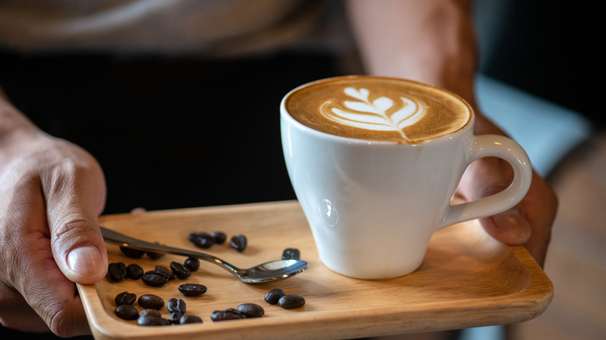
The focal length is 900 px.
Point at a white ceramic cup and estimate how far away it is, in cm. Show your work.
Location: (388, 192)
Edges: (299, 199), (530, 182)
Apparent span = sqrt((530 - 299)**2 + (199 - 182)**2) = 232 px
Real span ~ 10.6 cm
Distance = focal length * real span / apparent span = 900 * 10.6 / 232 = 41.1 cm
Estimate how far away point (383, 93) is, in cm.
45.1
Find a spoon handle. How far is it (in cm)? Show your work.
Location: (161, 248)
Edges: (101, 232), (239, 269)
Apparent span = sqrt((239 - 101)**2 + (269 - 232)**2) = 143 px
Real span ~ 7.0 cm
Distance = focal length * real span / apparent span = 900 * 7.0 / 143 = 44.1 cm
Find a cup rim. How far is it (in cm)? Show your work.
Location: (371, 141)
Edges: (280, 109), (474, 119)
Apparent span = sqrt((474 - 280)**2 + (119 - 109)**2) = 194 px
Real span ~ 8.9 cm
Distance = focal length * real span / apparent span = 900 * 8.9 / 194 = 41.3 cm
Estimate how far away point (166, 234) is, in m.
0.464
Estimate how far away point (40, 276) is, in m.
0.416
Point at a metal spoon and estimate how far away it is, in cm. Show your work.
Location: (241, 273)
Edges: (101, 233), (306, 268)
Apparent span = sqrt((306 - 101)**2 + (268 - 233)**2) = 208 px
Real span ~ 9.9 cm
Distance = focal length * real span / apparent span = 900 * 9.9 / 208 = 42.8 cm
